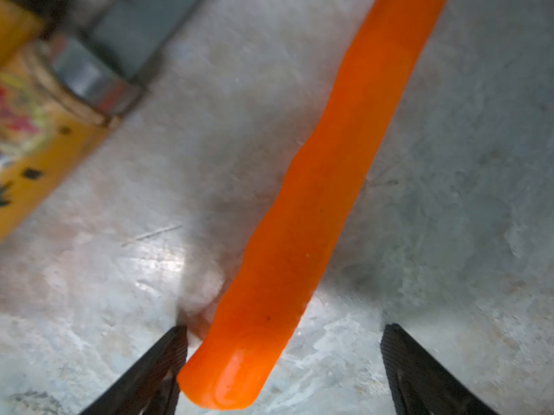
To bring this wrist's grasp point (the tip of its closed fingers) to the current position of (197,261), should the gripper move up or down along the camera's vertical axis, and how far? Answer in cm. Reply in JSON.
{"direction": "up", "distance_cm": 3.1}

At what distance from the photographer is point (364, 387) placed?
113 mm

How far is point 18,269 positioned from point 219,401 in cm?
8.3

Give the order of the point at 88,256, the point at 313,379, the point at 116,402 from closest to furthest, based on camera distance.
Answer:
the point at 116,402 < the point at 88,256 < the point at 313,379

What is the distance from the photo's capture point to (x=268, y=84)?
6.7 centimetres

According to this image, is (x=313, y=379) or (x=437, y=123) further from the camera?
(x=313, y=379)

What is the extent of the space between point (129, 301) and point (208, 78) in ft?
0.267

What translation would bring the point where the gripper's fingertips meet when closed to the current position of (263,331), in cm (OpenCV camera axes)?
(-0.6, -1.3, -2.2)

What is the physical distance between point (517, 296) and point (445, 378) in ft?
0.205

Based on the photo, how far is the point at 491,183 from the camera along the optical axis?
0.079m

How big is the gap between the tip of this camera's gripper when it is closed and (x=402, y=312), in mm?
51

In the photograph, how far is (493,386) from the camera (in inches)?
4.55

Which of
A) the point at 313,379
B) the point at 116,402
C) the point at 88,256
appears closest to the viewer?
the point at 116,402

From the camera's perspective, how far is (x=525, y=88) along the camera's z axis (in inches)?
2.72

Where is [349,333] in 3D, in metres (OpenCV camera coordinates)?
(0.031, 0.050, 0.100)

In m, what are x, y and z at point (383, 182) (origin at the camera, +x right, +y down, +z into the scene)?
(0.036, -0.008, 0.078)

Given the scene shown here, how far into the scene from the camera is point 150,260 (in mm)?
85

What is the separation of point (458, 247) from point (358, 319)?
0.047 metres

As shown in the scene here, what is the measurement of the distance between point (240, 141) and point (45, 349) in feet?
0.375

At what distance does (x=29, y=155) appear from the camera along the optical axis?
5.5cm

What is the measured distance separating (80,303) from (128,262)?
0.027m

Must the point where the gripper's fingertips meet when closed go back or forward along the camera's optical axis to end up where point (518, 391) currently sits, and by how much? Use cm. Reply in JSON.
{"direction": "forward", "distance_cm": 2.2}

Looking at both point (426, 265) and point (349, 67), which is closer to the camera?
point (349, 67)

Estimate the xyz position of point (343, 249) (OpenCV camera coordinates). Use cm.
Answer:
(2.5, 1.5, 8.6)

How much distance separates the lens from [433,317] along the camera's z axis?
99mm

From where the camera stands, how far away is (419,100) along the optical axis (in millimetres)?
70
